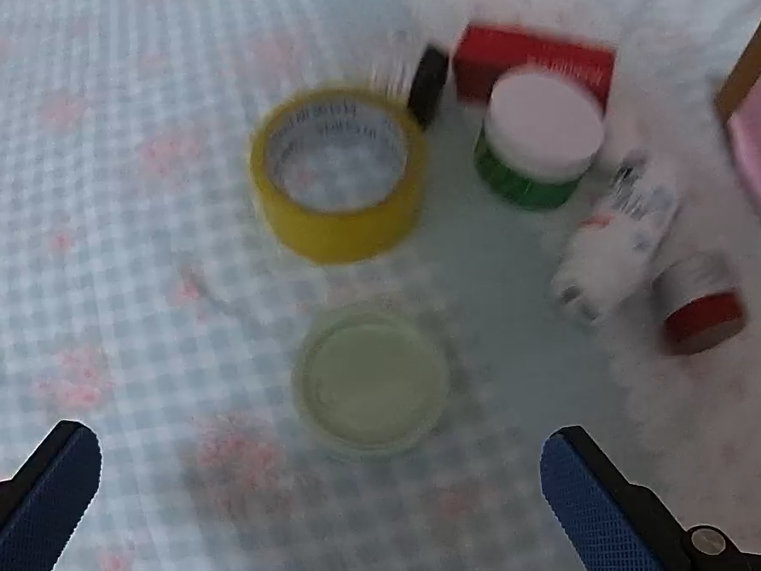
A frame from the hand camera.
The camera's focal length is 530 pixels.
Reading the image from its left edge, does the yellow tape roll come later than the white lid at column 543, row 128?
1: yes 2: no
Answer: 2
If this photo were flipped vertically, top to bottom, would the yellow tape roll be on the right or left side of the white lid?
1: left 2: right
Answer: 1
